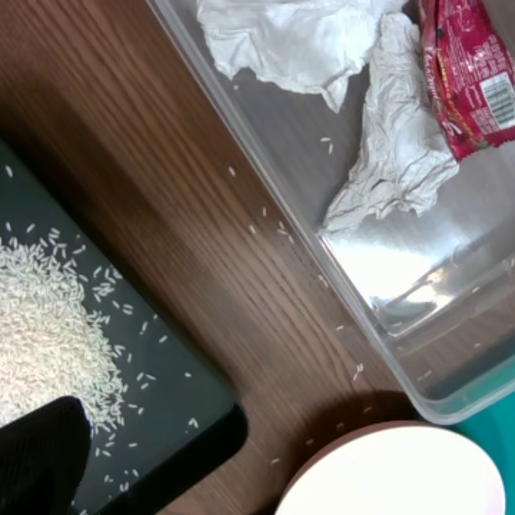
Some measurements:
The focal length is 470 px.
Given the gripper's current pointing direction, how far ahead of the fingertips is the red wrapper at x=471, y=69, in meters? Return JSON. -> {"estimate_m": 0.231}
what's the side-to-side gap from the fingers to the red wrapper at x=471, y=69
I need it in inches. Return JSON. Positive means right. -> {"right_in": 3.8}
